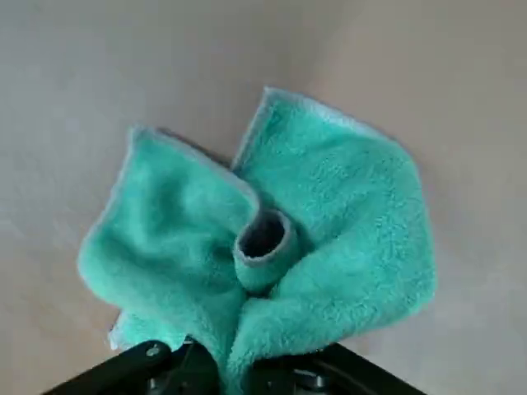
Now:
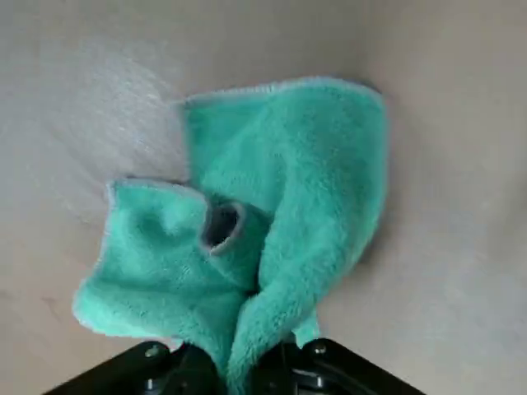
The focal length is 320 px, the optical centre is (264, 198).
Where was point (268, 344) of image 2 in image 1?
moved
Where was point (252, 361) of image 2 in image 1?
moved
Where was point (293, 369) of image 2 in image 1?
on the gripper
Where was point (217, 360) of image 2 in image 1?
moved
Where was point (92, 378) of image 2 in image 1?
on the gripper
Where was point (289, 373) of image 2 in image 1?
on the gripper
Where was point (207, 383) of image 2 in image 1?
on the gripper
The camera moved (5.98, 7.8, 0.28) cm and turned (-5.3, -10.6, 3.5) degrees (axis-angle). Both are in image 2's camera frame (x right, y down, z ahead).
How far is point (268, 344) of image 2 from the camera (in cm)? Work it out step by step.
In image 1: it moved, so can't triangulate
Depth by eye ≈ 12.2 cm
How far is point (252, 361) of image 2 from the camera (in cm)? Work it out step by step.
In image 1: it moved, so can't triangulate
Depth by eye ≈ 12.1 cm
